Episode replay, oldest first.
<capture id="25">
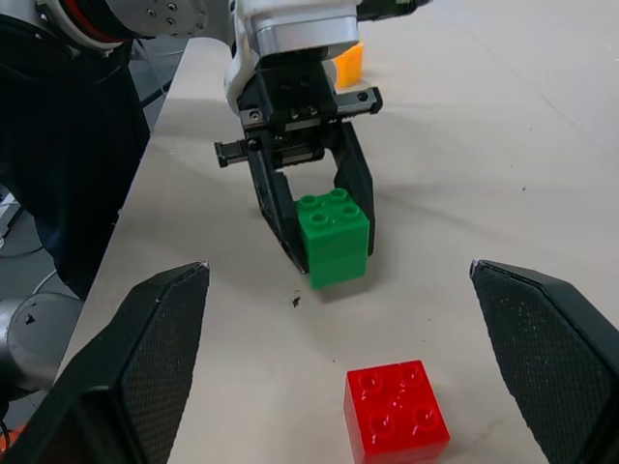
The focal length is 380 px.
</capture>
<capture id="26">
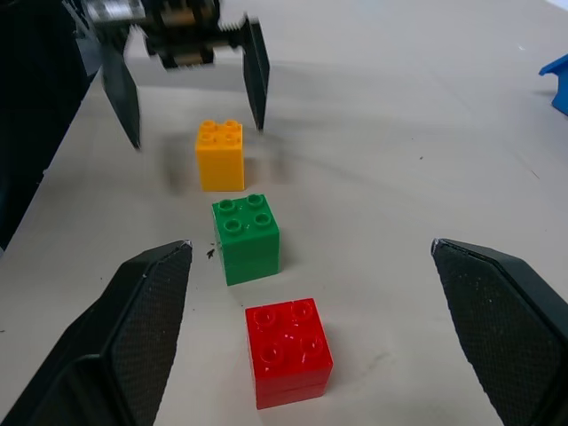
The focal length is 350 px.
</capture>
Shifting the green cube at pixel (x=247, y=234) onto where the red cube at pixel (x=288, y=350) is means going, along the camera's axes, 0.8 in right, 1.7 in down and 1.5 in back.
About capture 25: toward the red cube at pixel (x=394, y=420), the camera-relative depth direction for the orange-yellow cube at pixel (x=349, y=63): closer
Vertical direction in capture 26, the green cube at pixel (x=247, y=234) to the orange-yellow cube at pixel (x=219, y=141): up.
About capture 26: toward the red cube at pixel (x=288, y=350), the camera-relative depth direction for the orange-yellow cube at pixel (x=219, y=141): closer
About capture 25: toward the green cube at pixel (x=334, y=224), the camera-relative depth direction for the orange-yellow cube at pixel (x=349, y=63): closer
